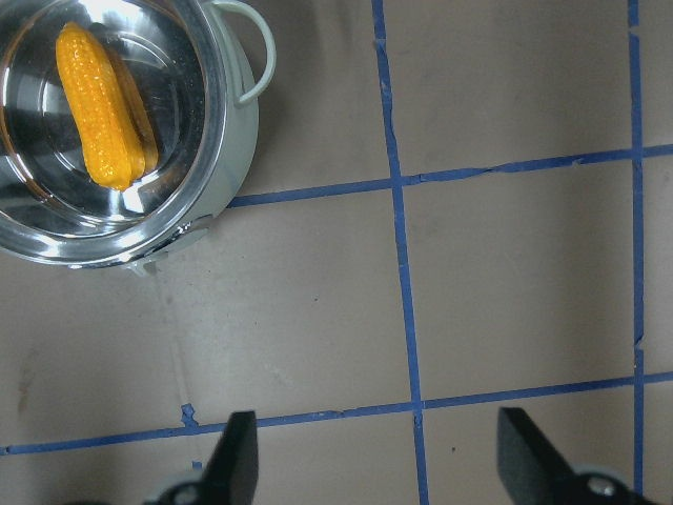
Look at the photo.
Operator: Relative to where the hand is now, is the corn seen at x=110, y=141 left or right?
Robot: Left!
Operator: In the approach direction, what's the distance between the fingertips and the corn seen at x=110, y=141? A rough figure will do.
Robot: 24 cm ahead.
